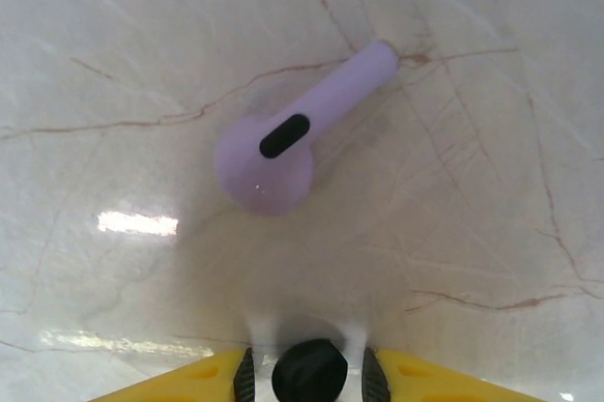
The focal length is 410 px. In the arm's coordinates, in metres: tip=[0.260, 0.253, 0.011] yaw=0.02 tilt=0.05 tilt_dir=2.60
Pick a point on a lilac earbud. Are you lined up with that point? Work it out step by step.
Lilac earbud: pixel (262, 160)
Going straight down, the gripper lands at: (307, 371)
Error right in the picture: about -0.005 m
Error up in the picture: about 0.054 m
Picture right, in the arm's axes = (cos(yaw), sin(yaw)) = (cos(0.02), sin(0.02)) = (1.000, 0.020)
Picture up, in the arm's axes = (-sin(yaw), cos(yaw)) = (-0.020, 1.000)
Move = error right * picture right + error up * picture up = -0.005 * (1.000, 0.020) + 0.054 * (-0.020, 1.000) = (-0.006, 0.054) m
Target = tip + move = (0.260, 0.253) + (-0.006, 0.054) = (0.254, 0.307) m
Distance to move = sqrt((-0.006)^2 + 0.054^2) = 0.054 m
Lined up (within 0.02 m)? 0.054 >= 0.02, so no
